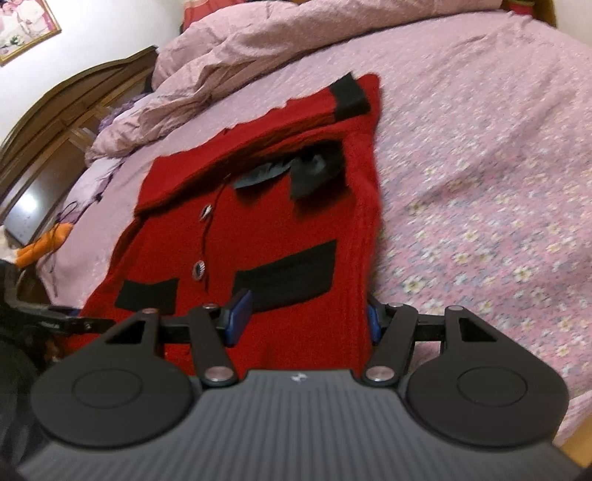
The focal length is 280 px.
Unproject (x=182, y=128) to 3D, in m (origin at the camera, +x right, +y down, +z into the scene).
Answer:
(-0.385, -0.328, 0.798)

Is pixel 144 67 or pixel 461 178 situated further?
pixel 144 67

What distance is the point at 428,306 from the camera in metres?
0.141

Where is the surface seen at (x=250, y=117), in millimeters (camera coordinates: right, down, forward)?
(-103, -229, 528)

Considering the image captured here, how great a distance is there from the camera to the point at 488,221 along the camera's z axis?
0.513 feet

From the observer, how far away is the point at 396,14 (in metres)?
0.560

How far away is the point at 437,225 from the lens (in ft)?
0.571

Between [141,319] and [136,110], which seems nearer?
[141,319]

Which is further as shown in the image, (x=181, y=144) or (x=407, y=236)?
(x=181, y=144)

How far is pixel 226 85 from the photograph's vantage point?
0.763 meters

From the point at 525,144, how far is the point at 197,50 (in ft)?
4.625

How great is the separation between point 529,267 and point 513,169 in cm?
9.1

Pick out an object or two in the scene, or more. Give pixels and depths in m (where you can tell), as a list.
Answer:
- dark wooden headboard (55, 122)
- crumpled pink duvet (258, 48): 0.692 m
- cardigan (266, 236): 0.257 m

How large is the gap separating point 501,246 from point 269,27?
814 mm

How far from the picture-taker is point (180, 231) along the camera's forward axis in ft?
1.091

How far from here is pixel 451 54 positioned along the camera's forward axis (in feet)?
1.116

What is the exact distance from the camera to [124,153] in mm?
1010

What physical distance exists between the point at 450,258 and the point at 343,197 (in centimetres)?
10.8
